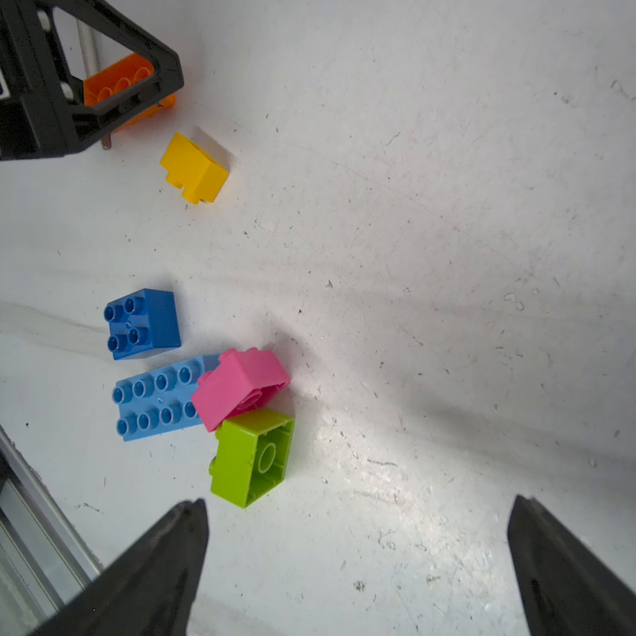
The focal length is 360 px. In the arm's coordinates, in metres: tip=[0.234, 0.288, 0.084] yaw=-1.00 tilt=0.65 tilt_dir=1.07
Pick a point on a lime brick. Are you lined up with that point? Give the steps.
Lime brick: pixel (253, 458)
Where the gripper would land if lowered vertically: (411, 455)
Gap right in the image ≈ -0.062 m
Gap up in the image ≈ 0.000 m
Image right, in the arm's axes = (cos(yaw), sin(yaw)) = (cos(-1.00), sin(-1.00)) = (0.540, -0.841)
Image up, in the arm's axes = (-sin(yaw), cos(yaw)) = (0.841, 0.540)
Move = gap right * image right + gap up * image up = -0.062 * (0.540, -0.841) + 0.000 * (0.841, 0.540) = (-0.033, 0.052) m
New position = tip + move = (0.234, 0.288) + (-0.033, 0.052) = (0.201, 0.340) m
Length of the move = sqrt((-0.033)^2 + 0.052^2) = 0.062 m
Lined up (within 0.02 m)? 0.062 >= 0.02, so no
